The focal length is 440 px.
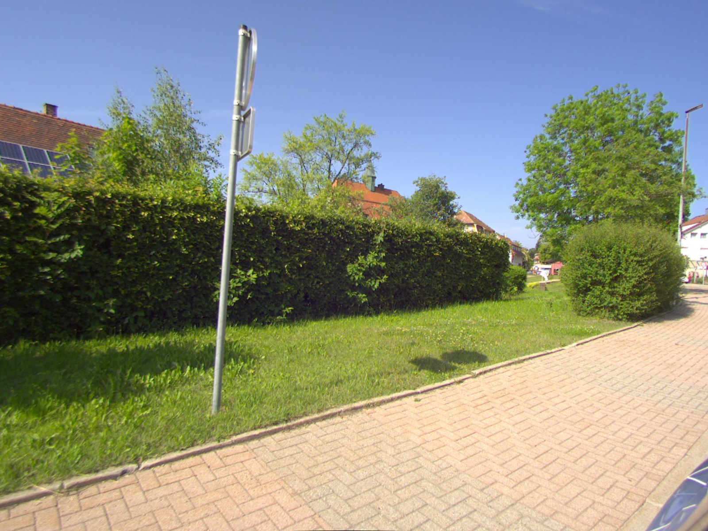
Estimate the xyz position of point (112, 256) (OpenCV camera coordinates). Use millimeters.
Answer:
(-3586, -132, 6479)

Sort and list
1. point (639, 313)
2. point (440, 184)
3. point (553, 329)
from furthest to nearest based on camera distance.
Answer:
point (440, 184) → point (639, 313) → point (553, 329)

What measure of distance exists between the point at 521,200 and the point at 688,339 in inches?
718

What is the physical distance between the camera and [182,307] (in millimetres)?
7253

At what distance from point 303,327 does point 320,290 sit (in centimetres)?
174

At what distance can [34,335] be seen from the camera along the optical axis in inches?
229

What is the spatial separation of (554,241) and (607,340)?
20299 mm

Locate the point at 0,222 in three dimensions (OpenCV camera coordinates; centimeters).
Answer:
(-440, -51, 539)

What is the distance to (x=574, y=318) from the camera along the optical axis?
952cm

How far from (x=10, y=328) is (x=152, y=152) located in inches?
236

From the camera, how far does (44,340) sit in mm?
5994

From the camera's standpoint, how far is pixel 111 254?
6529mm

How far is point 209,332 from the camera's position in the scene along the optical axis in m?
6.76

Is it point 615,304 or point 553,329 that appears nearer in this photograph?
point 553,329

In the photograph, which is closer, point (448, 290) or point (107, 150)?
point (107, 150)

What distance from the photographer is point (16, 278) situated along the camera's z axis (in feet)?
18.2

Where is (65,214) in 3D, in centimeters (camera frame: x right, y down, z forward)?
(-392, -67, 591)

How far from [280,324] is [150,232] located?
258cm

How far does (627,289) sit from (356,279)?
5887 millimetres

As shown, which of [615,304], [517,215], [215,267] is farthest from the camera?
[517,215]

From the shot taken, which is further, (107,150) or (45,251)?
(107,150)

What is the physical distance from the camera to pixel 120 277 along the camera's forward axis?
21.1 feet

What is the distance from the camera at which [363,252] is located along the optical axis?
9896 mm
